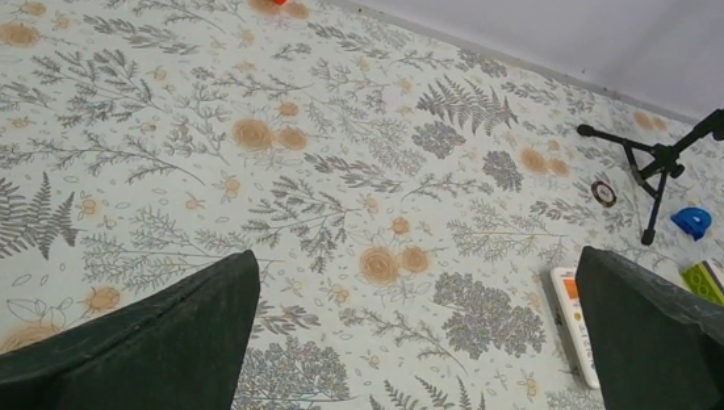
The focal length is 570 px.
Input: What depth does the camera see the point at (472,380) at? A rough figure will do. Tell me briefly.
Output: Somewhere near 20 inches.
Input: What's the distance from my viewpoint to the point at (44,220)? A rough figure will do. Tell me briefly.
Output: Maybe 18 inches.
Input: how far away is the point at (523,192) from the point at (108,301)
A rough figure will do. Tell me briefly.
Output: Estimated: 18 inches.
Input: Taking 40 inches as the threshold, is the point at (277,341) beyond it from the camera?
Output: no
